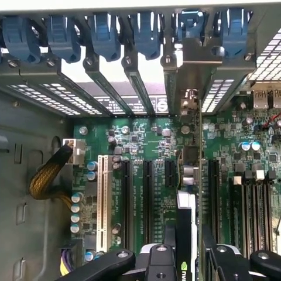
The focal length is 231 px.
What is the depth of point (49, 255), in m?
0.195
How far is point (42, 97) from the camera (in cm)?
16.0
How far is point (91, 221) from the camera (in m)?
0.219
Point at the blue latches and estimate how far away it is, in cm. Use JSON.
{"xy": [148, 32], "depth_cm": 10.4}
